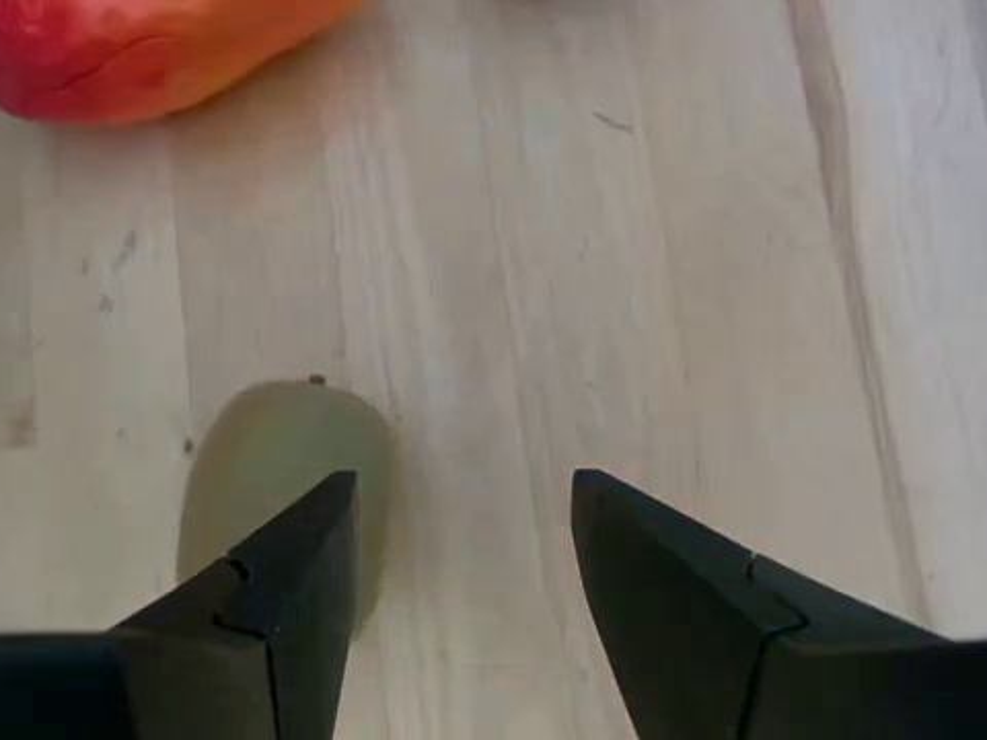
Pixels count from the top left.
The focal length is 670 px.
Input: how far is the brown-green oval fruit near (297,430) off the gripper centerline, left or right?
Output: It's 3.4cm left.
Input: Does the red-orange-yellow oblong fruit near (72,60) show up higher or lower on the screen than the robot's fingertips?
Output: In the photo, the red-orange-yellow oblong fruit near (72,60) appears higher than the robot's fingertips.
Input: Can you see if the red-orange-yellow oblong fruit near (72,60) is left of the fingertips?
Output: Yes
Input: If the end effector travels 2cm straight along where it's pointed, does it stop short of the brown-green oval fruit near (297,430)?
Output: Yes
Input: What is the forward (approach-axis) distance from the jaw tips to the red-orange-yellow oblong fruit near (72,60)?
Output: 7.7cm in the pointing direction.
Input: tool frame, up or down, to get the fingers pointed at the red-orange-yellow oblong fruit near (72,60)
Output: The gripper should go up.
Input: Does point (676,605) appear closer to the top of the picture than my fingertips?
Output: No.
